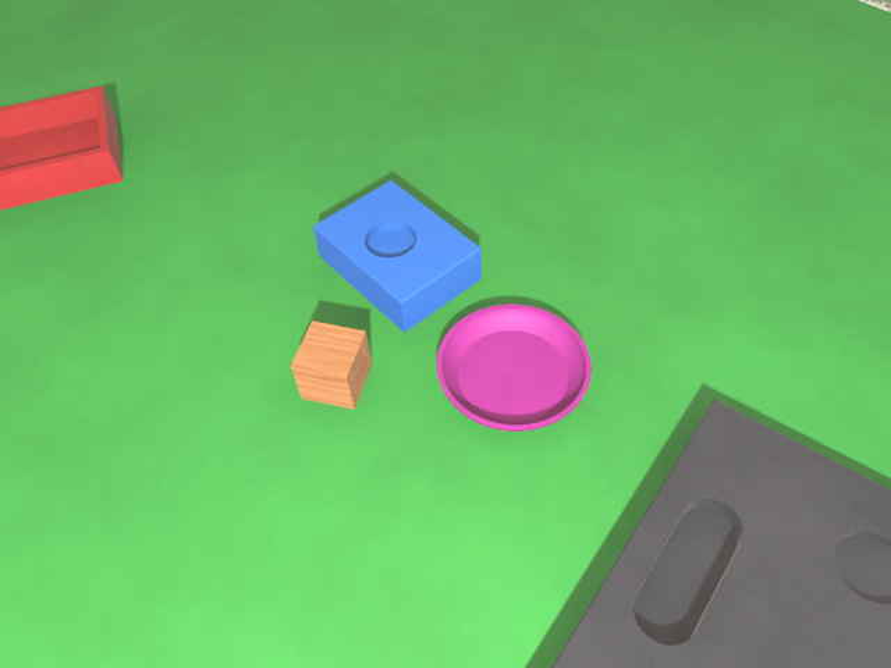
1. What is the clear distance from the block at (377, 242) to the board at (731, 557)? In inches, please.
4.7
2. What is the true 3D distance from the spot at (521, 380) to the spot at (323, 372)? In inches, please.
3.3
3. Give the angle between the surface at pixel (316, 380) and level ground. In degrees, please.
90
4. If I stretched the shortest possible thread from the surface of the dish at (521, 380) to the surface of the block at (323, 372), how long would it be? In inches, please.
1.2
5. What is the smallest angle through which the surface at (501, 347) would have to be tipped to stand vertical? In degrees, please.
90
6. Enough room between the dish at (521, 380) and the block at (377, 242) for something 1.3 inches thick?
No
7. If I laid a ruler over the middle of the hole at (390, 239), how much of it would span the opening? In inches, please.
1.0
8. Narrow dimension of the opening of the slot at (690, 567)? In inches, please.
0.8
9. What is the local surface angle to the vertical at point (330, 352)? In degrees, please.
90
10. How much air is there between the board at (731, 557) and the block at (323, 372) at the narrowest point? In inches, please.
4.8
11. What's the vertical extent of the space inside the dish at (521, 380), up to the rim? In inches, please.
0.3
